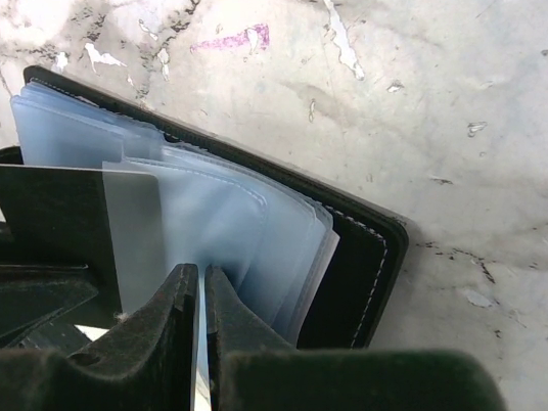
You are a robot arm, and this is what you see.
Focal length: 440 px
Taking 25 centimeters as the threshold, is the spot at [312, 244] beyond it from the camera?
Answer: No
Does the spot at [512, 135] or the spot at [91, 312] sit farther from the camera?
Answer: The spot at [91, 312]
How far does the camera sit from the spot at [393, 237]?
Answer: 10.4 centimeters
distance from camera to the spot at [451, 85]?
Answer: 8.8 centimeters
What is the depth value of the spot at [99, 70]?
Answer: 14.6 centimeters
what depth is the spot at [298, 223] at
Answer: 11.7 centimeters
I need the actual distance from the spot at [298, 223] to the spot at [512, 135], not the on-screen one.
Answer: 5.1 centimeters
